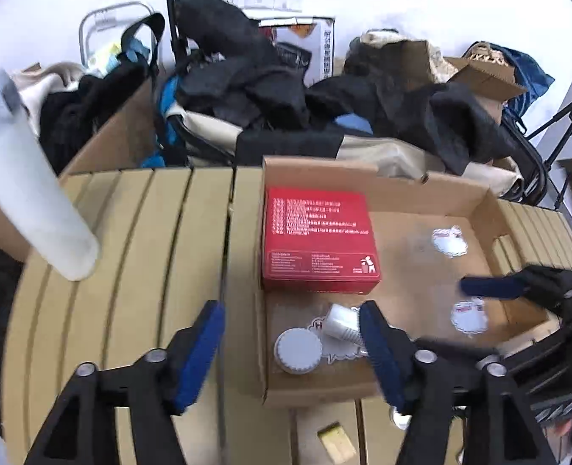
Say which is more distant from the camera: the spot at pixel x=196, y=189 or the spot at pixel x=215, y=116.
spot at pixel x=215, y=116

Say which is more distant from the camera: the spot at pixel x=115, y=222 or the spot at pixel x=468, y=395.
spot at pixel x=115, y=222

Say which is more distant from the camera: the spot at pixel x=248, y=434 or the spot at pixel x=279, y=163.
spot at pixel x=279, y=163

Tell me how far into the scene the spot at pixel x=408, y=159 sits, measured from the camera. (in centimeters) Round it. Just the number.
38

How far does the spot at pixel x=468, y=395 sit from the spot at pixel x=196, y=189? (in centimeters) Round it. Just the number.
32

